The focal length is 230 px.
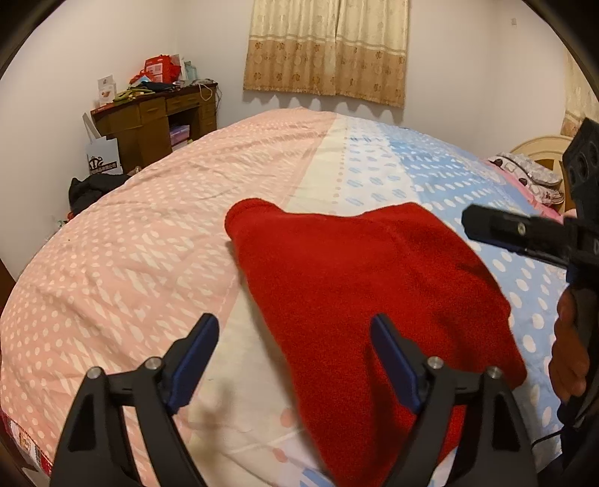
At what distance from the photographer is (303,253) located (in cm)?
16.9

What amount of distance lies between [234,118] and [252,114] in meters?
0.209

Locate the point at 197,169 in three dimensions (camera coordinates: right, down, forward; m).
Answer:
(-0.172, -0.157, 0.370)

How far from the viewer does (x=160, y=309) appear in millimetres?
173

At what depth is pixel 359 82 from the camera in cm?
157.0

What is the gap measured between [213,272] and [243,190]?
0.172m

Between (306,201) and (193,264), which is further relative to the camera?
(306,201)

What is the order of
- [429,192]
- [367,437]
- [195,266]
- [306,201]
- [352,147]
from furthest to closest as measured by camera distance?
[352,147] → [429,192] → [306,201] → [195,266] → [367,437]

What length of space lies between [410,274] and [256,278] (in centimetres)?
11.6

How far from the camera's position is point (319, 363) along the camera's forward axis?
0.373 ft

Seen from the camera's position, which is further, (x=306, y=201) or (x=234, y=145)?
(x=234, y=145)

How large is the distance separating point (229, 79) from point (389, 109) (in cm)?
161.8

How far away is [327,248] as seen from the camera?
0.579ft

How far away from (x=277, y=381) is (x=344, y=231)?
0.133 metres

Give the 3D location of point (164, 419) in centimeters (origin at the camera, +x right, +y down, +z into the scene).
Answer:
(-3.5, 4.5, 4.3)

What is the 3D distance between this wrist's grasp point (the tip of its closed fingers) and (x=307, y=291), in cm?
2.1

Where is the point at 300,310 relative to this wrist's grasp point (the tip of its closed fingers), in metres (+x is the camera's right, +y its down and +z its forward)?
(0.005, -0.002, 0.006)

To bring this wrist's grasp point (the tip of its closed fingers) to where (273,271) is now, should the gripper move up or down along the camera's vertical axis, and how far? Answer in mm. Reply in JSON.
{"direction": "up", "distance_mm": 24}

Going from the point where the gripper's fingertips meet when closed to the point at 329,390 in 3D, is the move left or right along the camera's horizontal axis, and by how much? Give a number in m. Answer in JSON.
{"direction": "right", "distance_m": 0.019}

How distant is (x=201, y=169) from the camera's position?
0.369 m

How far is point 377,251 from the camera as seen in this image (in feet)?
0.580

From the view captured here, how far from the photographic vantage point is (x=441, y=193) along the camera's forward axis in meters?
0.419

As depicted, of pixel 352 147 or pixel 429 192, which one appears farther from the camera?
pixel 352 147

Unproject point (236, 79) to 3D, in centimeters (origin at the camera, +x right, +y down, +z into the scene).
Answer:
(-57.2, -178.5, 176.5)

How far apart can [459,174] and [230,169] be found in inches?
27.36

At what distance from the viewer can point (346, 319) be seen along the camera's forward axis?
5.10 inches

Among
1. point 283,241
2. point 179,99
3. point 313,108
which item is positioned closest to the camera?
point 283,241
